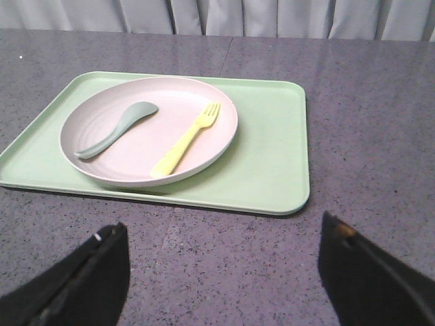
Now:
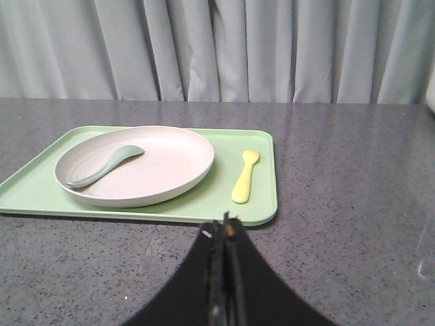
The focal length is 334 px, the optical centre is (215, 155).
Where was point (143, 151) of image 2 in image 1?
[157, 109]
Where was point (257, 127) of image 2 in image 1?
[287, 74]
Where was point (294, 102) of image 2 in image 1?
[331, 37]
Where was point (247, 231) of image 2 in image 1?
[274, 221]
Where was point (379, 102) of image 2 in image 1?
[432, 39]
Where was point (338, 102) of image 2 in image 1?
[383, 38]
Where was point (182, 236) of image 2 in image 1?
[202, 223]
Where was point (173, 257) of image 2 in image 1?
[192, 250]
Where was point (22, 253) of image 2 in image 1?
[31, 239]
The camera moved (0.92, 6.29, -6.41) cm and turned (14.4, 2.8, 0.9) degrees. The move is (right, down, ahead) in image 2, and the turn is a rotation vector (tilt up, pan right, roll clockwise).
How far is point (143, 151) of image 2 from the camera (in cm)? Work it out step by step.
In image 1: (157, 109)
Lens distortion: small
Corrected for the turn = (157, 109) rotated by (-14.4, -2.8, -0.9) degrees = (140, 194)
Shift in y = 194 - 151 = 43 px
Pixels from centre = 194 - 155 = 39 px
Depth = (focal length × move down - pixels from centre × move ahead) / shift = (334 × 6.29 - 39 × (-6.41)) / 43 = (2100.86 - (-249.99)) / 43 = 2350.85 / 43 = 54.7 cm
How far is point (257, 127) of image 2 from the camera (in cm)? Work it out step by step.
In image 1: (287, 74)
Lens distortion: small
Corrected for the turn = (287, 74) rotated by (-14.4, -2.8, -0.9) degrees = (268, 159)
Shift in y = 159 - 127 = 32 px
Pixels from centre = 159 - 155 = 4 px
Depth = (focal length × move down - pixels from centre × move ahead) / shift = (334 × 6.29 - 4 × (-6.41)) / 32 = (2100.86 - (-25.64)) / 32 = 2126.5 / 32 = 66.5 cm
